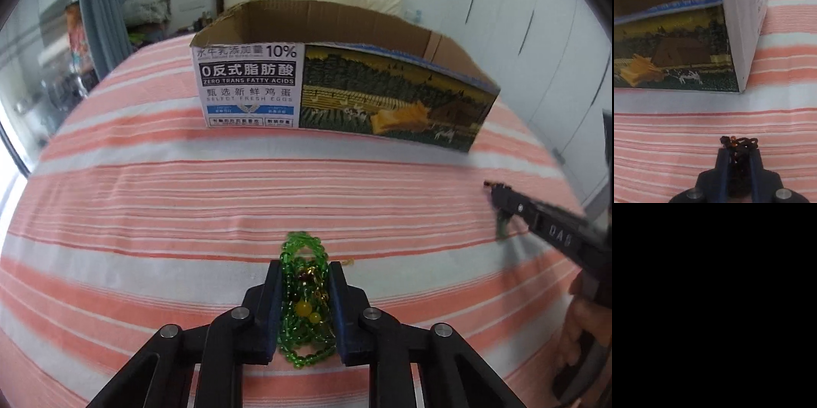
<question>which of the point at 643,140 and the point at 640,196 does the camera see from farther away</question>
<answer>It would be the point at 643,140.</answer>
<question>How far back from the lens is the point at 647,34?</question>
<answer>14.3 cm or so.</answer>
<question>the depth at the open-topped box seen at 663,45?</question>
<answer>Roughly 14.8 cm from the viewpoint.</answer>
<question>What depth does the camera see the point at 660,190 at?</question>
<answer>13.0 cm, roughly.</answer>
<question>Which has more distance from the camera: the point at 665,45 or the point at 808,69?</question>
<answer>It's the point at 808,69.</answer>
<question>From where this photo was taken, how far away is the point at 623,40?</question>
<answer>That's 15.3 cm.</answer>
<question>In the actual world, the open-topped box seen at 663,45 is how far from the point at 643,140?</question>
<answer>They're about 8.0 cm apart.</answer>
